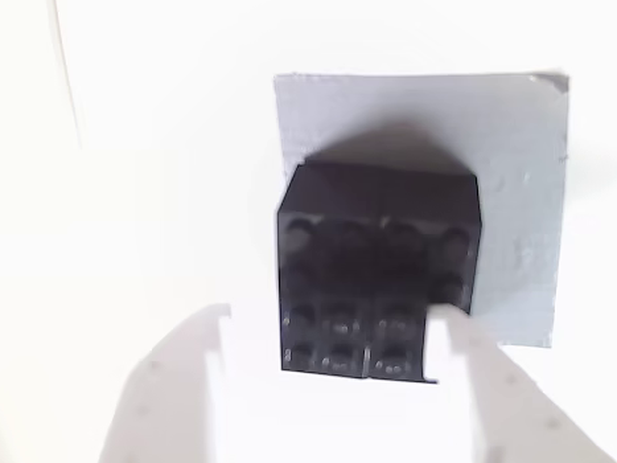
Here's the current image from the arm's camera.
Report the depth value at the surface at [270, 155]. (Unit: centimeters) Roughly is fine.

14 centimeters from the camera.

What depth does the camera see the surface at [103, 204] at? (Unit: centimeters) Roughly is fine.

Depth: 15 centimeters.

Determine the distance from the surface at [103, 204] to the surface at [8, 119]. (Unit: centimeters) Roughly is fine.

Close to 3 centimeters.

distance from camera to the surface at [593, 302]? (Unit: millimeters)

The depth is 137 millimeters.

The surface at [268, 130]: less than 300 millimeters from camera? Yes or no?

Yes

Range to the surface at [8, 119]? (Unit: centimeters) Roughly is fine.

Depth: 15 centimeters.

